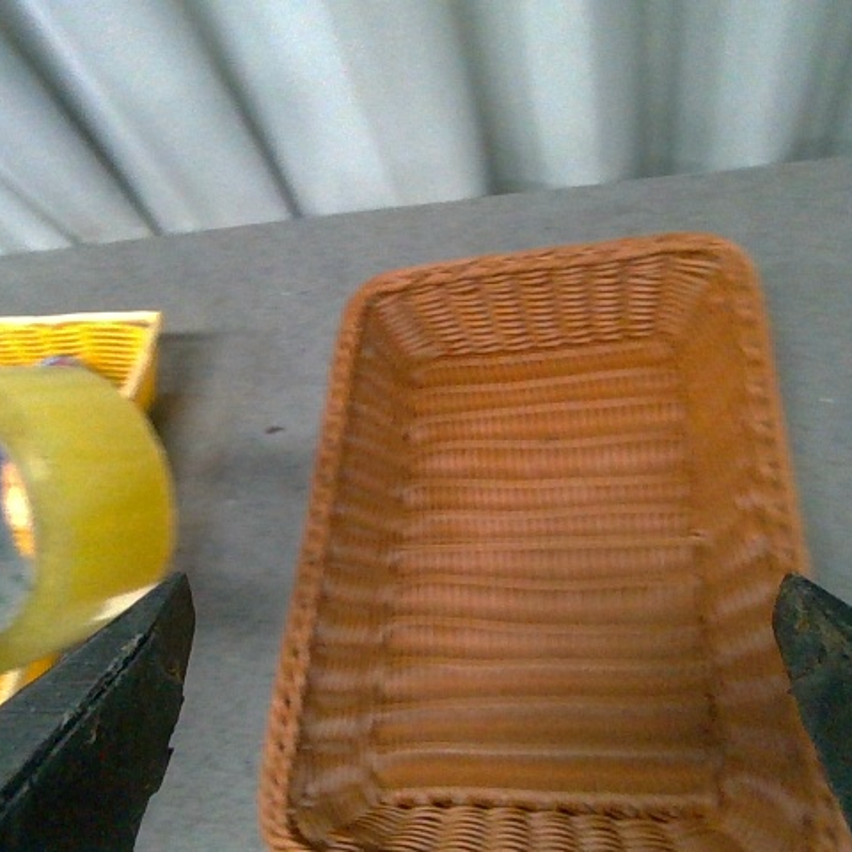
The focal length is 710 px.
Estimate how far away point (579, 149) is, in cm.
53.1
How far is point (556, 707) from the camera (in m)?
0.355
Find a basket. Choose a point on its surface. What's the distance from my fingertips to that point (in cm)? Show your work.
Where the fingertips would meet: at (468, 593), depth ~ 10.0 cm
Basket: at (531, 661), depth ~ 36.8 cm
Forward = object depth - fingertip depth = 36.8 - 10.0 = 26.8 cm
Right of the fingertips ~ 5.4 cm
Down from the fingertips ~ 9.6 cm
Distance = sqrt(forward**2 + right**2 + down**2) = sqrt(26.8**2 + 5.4**2 + 9.6**2) = 29.0 cm
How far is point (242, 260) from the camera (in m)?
0.612
